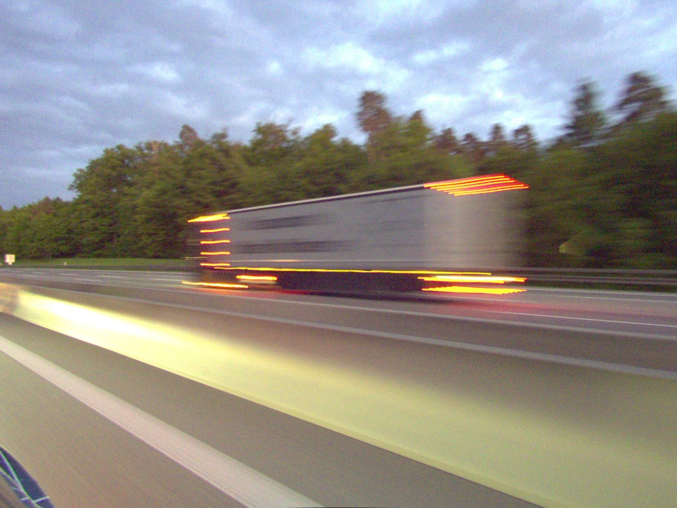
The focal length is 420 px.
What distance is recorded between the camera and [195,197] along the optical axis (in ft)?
202

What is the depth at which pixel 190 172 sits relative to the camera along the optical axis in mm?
64053

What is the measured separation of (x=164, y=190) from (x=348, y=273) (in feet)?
219

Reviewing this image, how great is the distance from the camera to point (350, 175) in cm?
4988

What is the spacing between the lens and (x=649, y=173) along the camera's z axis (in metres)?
34.7

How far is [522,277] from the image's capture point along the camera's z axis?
12197 millimetres

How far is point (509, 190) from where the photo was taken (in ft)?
40.4

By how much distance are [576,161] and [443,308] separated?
31.8 m

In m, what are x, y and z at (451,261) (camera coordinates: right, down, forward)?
(3.62, 0.23, 13.51)

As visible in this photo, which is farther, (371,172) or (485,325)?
(371,172)

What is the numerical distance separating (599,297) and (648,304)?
10.6 ft

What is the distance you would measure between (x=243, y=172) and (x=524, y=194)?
184 feet

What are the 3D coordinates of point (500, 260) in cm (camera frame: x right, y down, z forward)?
(480, 17, 1245)

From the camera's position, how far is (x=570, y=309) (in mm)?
13125

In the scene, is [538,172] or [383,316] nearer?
[383,316]

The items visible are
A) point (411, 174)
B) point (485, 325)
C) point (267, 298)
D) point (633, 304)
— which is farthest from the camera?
point (411, 174)

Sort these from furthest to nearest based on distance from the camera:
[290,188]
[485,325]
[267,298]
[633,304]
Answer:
[290,188], [267,298], [633,304], [485,325]

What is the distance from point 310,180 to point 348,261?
42803 millimetres

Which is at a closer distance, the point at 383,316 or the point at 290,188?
the point at 383,316

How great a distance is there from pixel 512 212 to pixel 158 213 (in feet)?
231

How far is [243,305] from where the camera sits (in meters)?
14.5

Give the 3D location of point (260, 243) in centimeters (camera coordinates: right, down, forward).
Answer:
(-368, -48, 1983)

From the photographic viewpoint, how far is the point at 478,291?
14.3 meters
